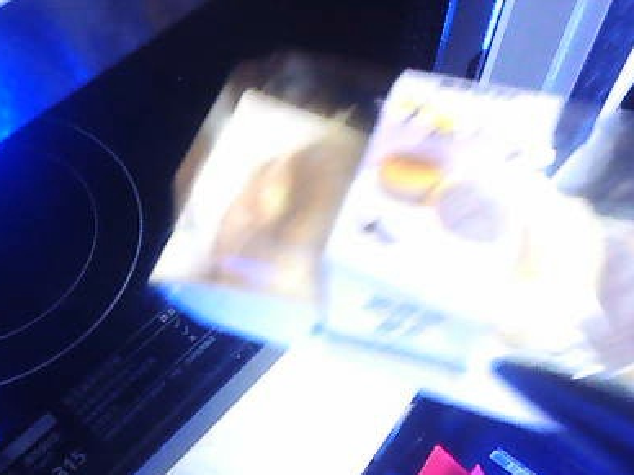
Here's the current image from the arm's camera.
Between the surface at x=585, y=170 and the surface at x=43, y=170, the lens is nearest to the surface at x=585, y=170.
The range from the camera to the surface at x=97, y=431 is 29.5 cm.
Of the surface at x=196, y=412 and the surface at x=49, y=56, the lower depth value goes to the surface at x=49, y=56.
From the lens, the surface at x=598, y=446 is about 18.2 cm away.
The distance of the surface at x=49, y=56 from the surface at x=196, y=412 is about 20.9 cm.
